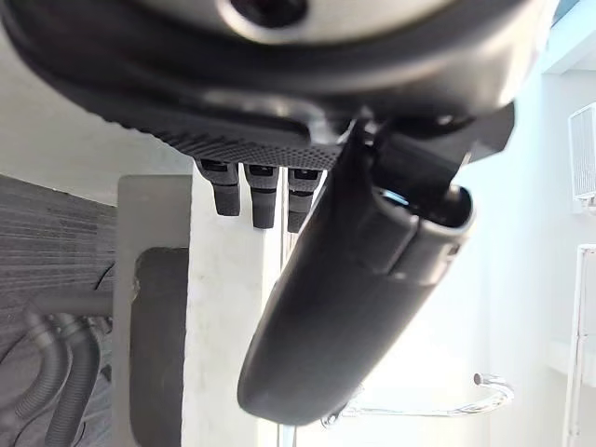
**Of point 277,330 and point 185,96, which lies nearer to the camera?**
point 185,96

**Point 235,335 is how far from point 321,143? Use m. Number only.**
0.151

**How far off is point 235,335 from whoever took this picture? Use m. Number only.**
0.177

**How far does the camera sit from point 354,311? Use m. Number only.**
0.065

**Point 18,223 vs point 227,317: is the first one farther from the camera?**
yes

